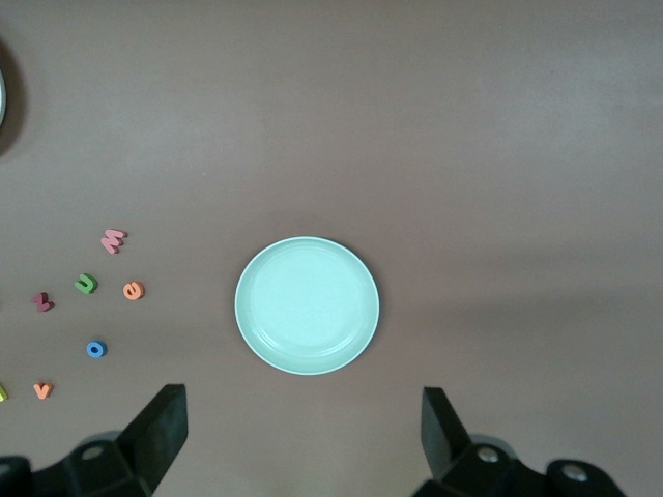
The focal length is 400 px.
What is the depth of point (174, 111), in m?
0.531
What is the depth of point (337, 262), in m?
0.554
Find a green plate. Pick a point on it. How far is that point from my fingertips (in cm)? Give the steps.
Where the fingertips would meet: pixel (307, 396), depth ≈ 16.4 cm
Green plate: pixel (308, 304), depth ≈ 56.8 cm
Forward = object depth - fingertip depth = 56.8 - 16.4 = 40.4 cm
Right of the fingertips ≈ -2.6 cm
Down from the fingertips ≈ 1.8 cm
Total distance = √(forward² + right² + down²) = √(40.4² + (-2.6)² + 1.8²) = 40.5 cm
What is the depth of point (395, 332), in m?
0.577
